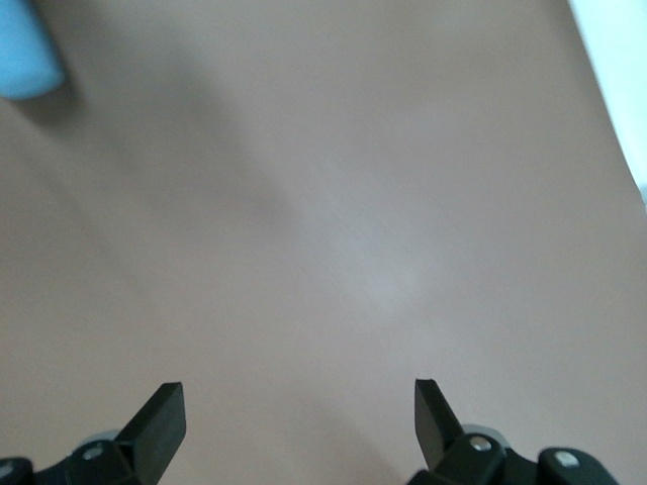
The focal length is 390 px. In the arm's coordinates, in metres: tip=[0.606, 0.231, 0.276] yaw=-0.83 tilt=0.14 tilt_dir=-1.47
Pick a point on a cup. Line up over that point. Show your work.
Cup: pixel (26, 61)
Going straight down, the gripper lands at: (286, 250)
Error right in the image ≈ -0.218 m
Error up in the image ≈ 0.182 m
Image right, in the arm's axes = (cos(yaw), sin(yaw)) = (cos(-0.83), sin(-0.83)) = (0.675, -0.738)
Image up, in the arm's axes = (-sin(yaw), cos(yaw)) = (0.738, 0.675)
Move = error right · image right + error up · image up = -0.218 · (0.675, -0.738) + 0.182 · (0.738, 0.675) = (-0.013, 0.284) m
Goal = tip + move = (0.606, 0.231) + (-0.013, 0.284) = (0.593, 0.515) m
Length of the move = √((-0.013)² + 0.284²) = 0.284 m
Lined up to begin with (within 0.02 m)? 0.284 ≥ 0.02, so no
